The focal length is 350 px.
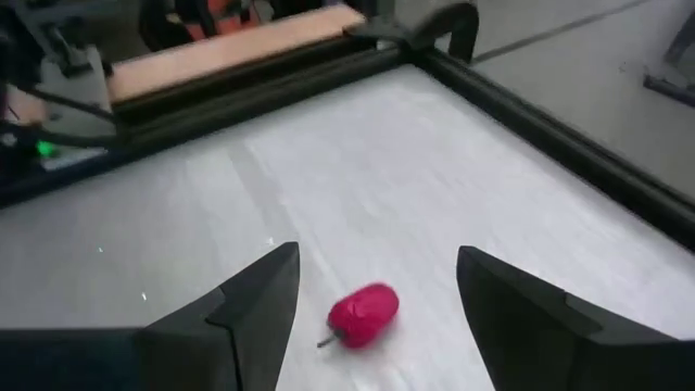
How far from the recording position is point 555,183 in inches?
9.88

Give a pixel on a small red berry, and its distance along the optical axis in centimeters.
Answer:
(364,315), 17.5 centimeters

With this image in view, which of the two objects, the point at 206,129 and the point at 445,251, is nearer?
the point at 445,251

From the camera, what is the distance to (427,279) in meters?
0.206

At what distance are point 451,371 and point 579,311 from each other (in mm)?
124

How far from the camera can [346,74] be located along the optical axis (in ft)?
1.128

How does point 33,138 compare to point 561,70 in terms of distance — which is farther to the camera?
point 561,70

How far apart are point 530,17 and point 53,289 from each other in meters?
2.803

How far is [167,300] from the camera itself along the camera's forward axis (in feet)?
0.667

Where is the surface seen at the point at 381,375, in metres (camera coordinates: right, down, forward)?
(0.015, 0.088, 0.172)

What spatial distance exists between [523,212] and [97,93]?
1.156 ft

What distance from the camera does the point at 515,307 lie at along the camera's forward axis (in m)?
0.076

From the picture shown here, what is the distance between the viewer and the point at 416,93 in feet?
1.101

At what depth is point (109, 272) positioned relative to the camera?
0.218m

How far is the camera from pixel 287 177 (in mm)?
267

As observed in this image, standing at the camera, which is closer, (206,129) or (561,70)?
(206,129)

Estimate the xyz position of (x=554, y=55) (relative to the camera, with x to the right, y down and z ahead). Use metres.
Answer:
(1.137, -0.784, 1.941)

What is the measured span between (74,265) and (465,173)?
0.893 ft
